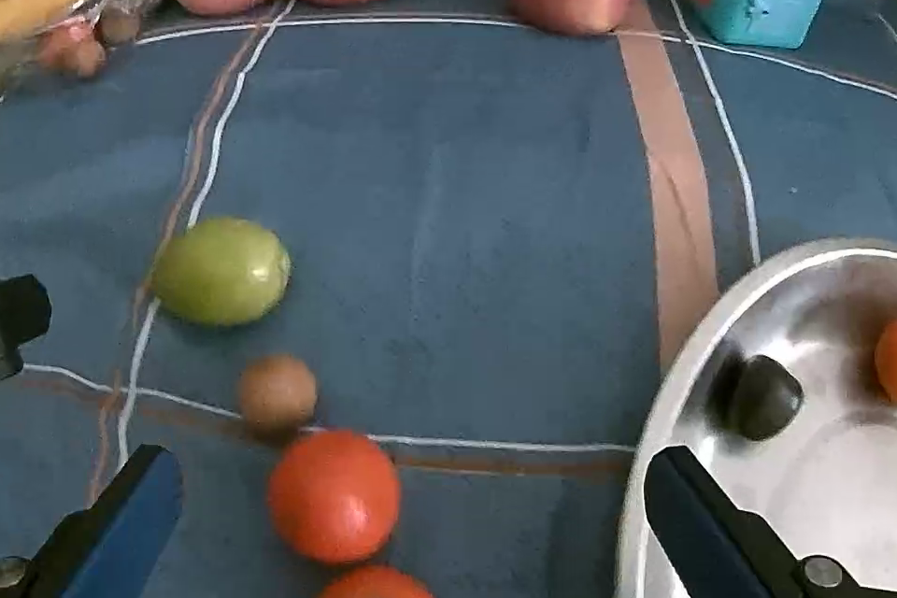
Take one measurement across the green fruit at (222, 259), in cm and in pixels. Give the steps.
True size ≈ 3.7 cm
Opposite edges: (209, 324), (231, 218)
Apparent size = sqrt((231 - 209)^2 + (324 - 218)^2) = 108 px
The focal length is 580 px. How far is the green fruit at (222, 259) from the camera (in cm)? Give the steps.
Depth = focal length * true size / apparent size = 580 * 3.7 / 108 = 19.9 cm
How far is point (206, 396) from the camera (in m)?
0.19
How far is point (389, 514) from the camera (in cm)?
15.0
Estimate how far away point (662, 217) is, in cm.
20.7
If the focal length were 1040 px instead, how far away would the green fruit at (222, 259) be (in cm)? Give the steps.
Depth = focal length * true size / apparent size = 1040 * 3.7 / 108 = 35.6 cm
